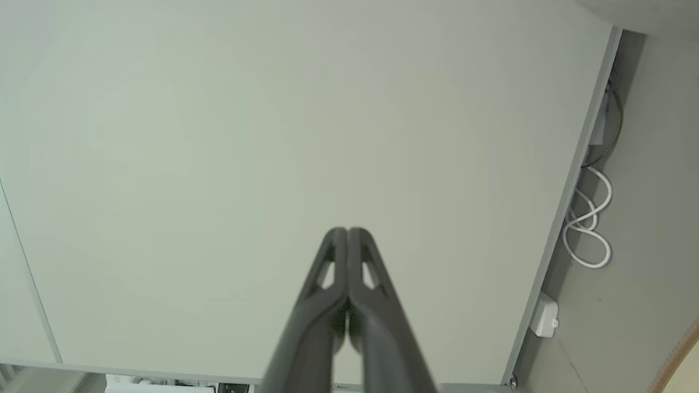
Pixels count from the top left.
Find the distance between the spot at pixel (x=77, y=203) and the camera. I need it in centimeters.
79.1 centimeters
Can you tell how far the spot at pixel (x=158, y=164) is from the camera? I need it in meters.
0.759 meters
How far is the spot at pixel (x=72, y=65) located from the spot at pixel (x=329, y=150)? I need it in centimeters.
48.2 centimeters
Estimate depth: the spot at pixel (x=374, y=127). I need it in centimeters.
73.1 centimeters
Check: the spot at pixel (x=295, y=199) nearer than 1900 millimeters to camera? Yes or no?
Yes
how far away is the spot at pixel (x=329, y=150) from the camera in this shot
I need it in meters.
0.748 meters
